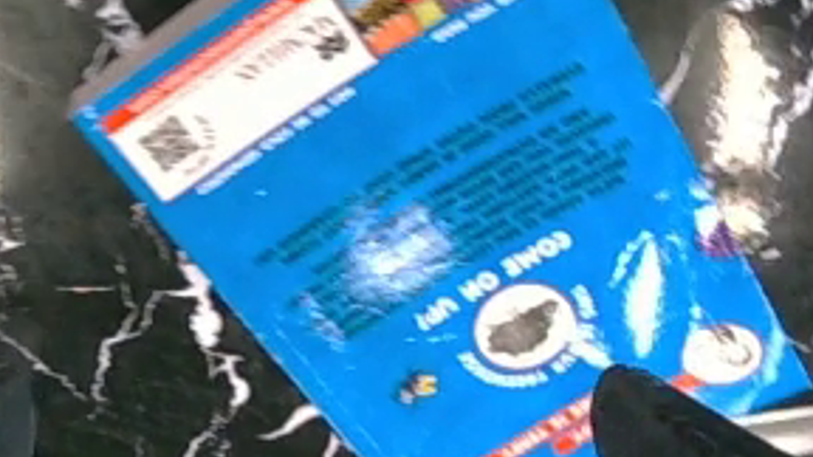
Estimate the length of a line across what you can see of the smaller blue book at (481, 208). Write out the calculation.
Actual size ≈ 12.8 cm
Endpoints: (276, 357), (651, 85)
Size in pixels = √((651 − 276)² + (357 − 85)²) = 463 px
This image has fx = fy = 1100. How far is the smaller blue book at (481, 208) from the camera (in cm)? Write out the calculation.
Depth = focal length × actual size ÷ size in pixels = 1100 × 12.8 ÷ 463 = 30.4 cm
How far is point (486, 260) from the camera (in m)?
0.31
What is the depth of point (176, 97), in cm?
28.0
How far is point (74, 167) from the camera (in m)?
0.31
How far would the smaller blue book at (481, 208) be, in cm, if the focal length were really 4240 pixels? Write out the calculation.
Depth = focal length × actual size ÷ size in pixels = 4240 × 12.8 ÷ 463 = 117.2 cm
